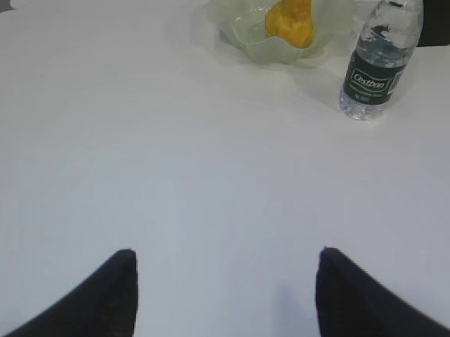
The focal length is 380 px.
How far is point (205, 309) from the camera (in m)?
0.336
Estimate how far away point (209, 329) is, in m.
0.326
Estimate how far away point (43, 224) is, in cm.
38.5
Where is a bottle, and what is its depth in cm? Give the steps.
Pixel: (378, 62)
Edges: (356, 46), (405, 66)
Span in the image = √((405 − 356)² + (66 − 46)²) = 53 px
Physical span ≈ 5.8 cm
Distance = focal length × physical span ÷ span in the image = 380 × 5.8 ÷ 53 = 41.6 cm
